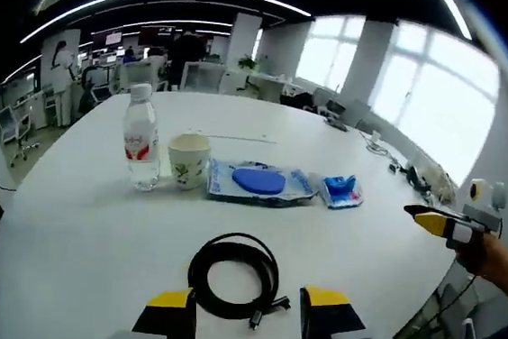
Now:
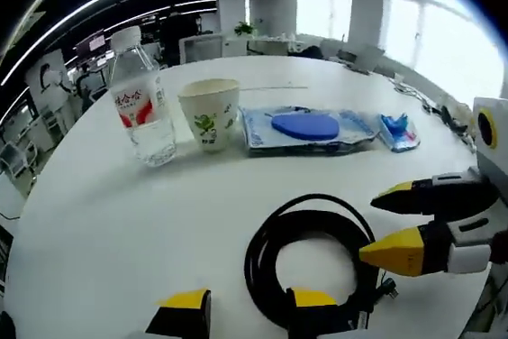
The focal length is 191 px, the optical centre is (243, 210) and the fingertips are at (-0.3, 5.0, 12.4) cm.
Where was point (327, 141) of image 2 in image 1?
[269, 196]
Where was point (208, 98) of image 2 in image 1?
[187, 153]
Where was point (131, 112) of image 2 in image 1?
[133, 149]
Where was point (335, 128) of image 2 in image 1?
[280, 185]
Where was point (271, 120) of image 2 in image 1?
[232, 172]
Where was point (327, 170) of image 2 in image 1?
[264, 218]
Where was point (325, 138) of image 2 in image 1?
[269, 193]
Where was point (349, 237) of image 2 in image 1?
[260, 264]
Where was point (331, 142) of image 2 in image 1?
[271, 197]
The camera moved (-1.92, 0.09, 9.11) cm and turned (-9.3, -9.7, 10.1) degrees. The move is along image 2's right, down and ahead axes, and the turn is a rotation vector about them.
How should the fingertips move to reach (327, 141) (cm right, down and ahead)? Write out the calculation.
Match in image 1: (269, 196)
Lens distortion: too large to triangulate
Estimated depth: about 22.7 cm
Right of the camera: about 11.3 cm
Down from the camera: about -9.2 cm
Offset = (right, down, depth) - fingertips = (11.3, -9.2, 22.7) - (-0.3, 5.0, 12.4) = (11.6, -14.2, 10.3) cm
Is that point where the fingertips would close? no
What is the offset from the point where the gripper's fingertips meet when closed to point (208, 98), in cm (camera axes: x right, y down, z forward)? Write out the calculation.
Match in image 1: (187, 153)
Lens distortion: too large to triangulate
Estimated depth: about 17.0 cm
Right of the camera: about -3.6 cm
Down from the camera: about -11.4 cm
Offset = (right, down, depth) - fingertips = (-3.6, -11.4, 17.0) - (-0.3, 5.0, 12.4) = (-3.3, -16.4, 4.6) cm
Is that point where the fingertips would close? no
